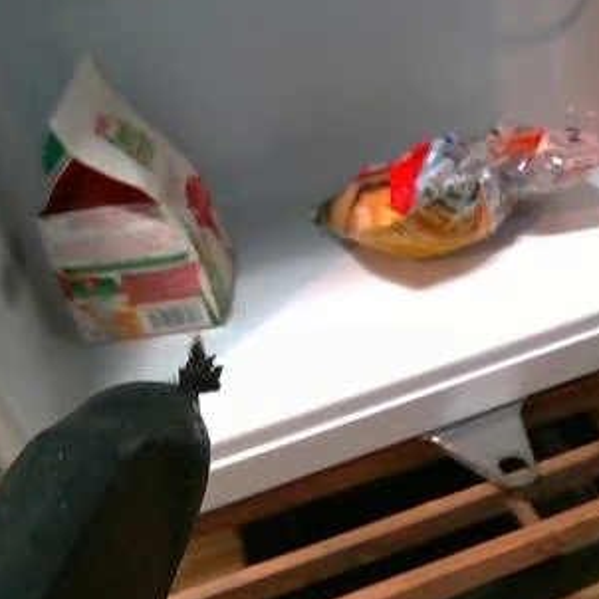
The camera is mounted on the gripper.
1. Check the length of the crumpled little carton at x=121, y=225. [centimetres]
12.2 centimetres end to end.
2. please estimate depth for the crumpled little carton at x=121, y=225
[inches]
13.5 inches.
